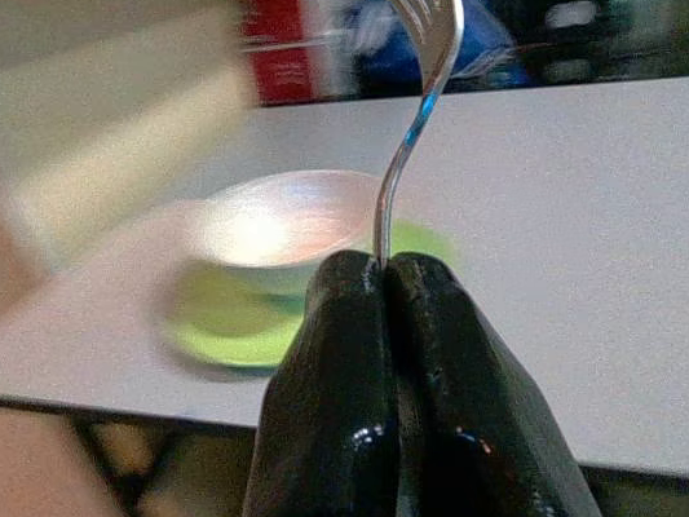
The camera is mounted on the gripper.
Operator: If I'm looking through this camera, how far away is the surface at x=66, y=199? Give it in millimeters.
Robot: 563mm
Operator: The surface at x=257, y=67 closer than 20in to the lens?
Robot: No
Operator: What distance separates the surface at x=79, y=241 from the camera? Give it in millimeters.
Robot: 579mm
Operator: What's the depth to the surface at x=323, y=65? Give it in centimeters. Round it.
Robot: 91cm
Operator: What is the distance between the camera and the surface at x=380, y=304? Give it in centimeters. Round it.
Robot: 8cm
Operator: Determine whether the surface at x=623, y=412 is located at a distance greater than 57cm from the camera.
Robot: No
